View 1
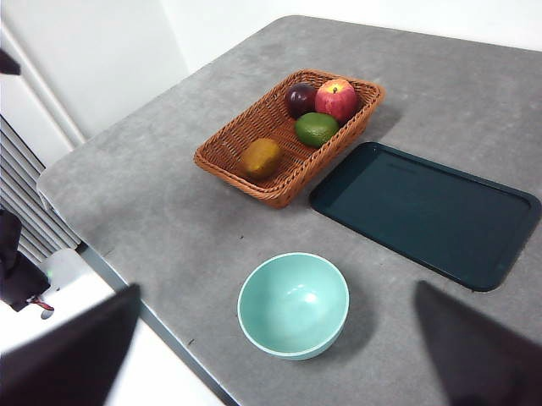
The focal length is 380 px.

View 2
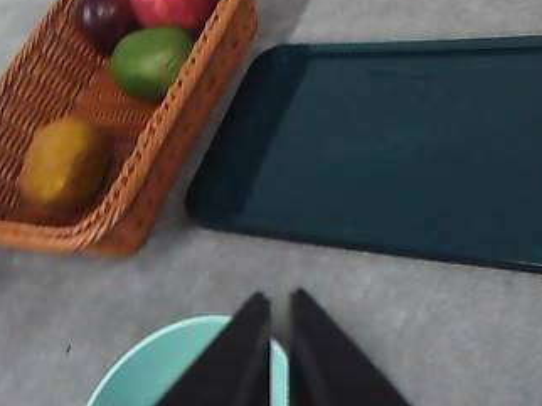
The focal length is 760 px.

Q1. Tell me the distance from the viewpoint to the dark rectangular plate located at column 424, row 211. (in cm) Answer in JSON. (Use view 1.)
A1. {"estimate_cm": 51}

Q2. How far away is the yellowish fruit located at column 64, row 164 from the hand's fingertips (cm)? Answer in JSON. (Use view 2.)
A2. {"estimate_cm": 43}

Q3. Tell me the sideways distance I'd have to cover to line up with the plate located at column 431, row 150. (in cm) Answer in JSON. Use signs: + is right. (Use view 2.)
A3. {"right_cm": 9}

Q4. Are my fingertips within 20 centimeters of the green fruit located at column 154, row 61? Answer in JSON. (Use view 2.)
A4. {"estimate": false}

